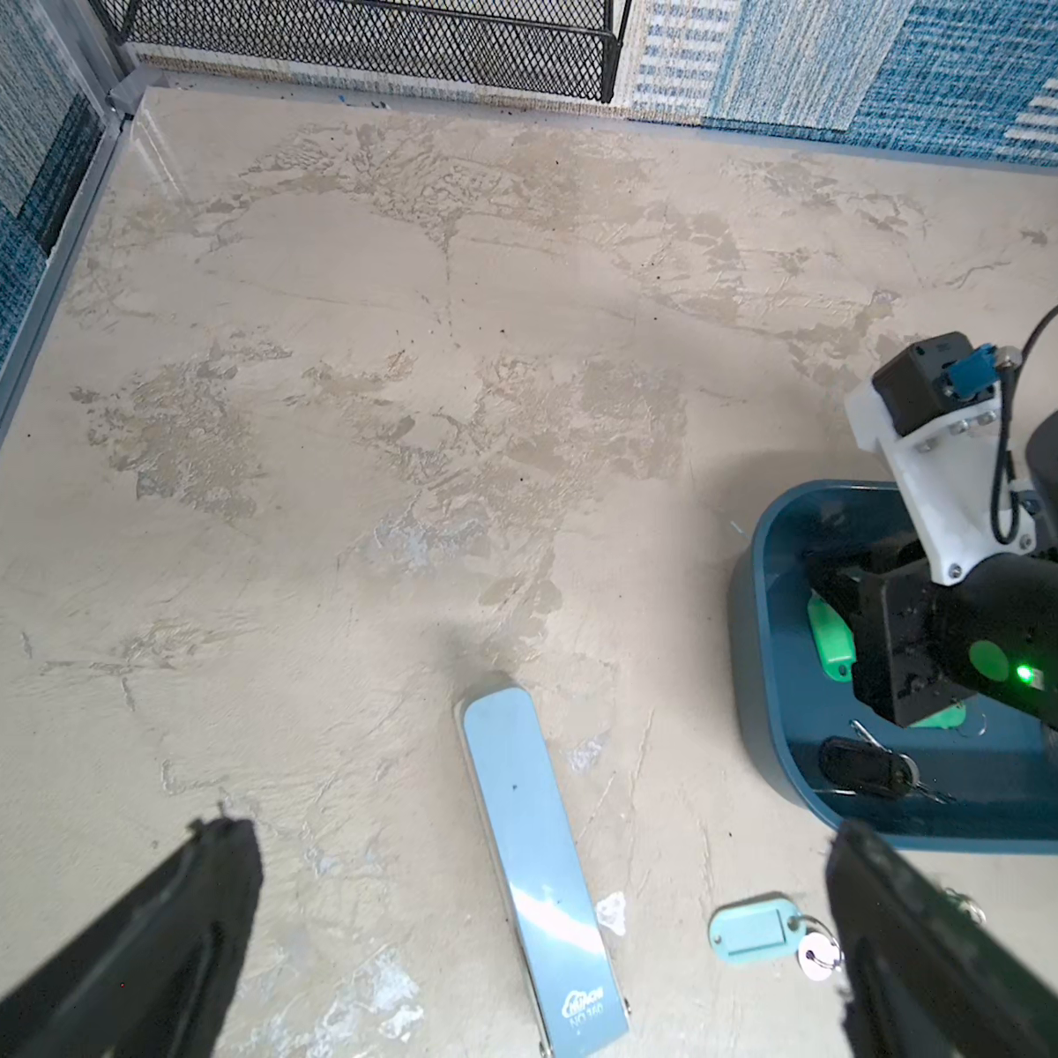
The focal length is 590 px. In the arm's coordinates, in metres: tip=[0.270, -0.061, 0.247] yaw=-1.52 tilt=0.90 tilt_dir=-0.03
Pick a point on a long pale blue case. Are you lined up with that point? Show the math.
Long pale blue case: pixel (539, 868)
Where the gripper would land if lowered straight down: (505, 818)
Error right in the picture ≈ 0.015 m
Error up in the picture ≈ -0.018 m
Picture right, in the arm's axes = (cos(yaw), sin(yaw)) = (cos(-1.52), sin(-1.52)) = (0.051, -0.999)
Picture up, in the arm's axes = (-sin(yaw), cos(yaw)) = (0.999, 0.051)
Move = error right × picture right + error up × picture up = 0.015 × (0.051, -0.999) + (-0.018) × (0.999, 0.051) = (-0.017, -0.016) m
New position = tip + move = (0.270, -0.061) + (-0.017, -0.016) = (0.253, -0.077) m
Distance to move = √((-0.017)² + (-0.016)²) = 0.023 m
Lined up (within 0.02 m)? 0.023 ≥ 0.02, so no
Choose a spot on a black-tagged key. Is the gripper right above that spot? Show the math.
Black-tagged key: pixel (868, 765)
Where the gripper would land if lowered straight down: (505, 818)
Error right in the picture ≈ 0.200 m
Error up in the picture ≈ 0.022 m
Picture right, in the arm's axes = (cos(yaw), sin(yaw)) = (cos(-1.52), sin(-1.52)) = (0.051, -0.999)
Picture up, in the arm's axes = (-sin(yaw), cos(yaw)) = (0.999, 0.051)
Move = error right × picture right + error up × picture up = 0.200 × (0.051, -0.999) + 0.022 × (0.999, 0.051) = (0.032, -0.199) m
New position = tip + move = (0.270, -0.061) + (0.032, -0.199) = (0.302, -0.260) m
Distance to move = √(0.032² + (-0.199)²) = 0.202 m
Lined up (within 0.02 m)? 0.202 ≥ 0.02, so no
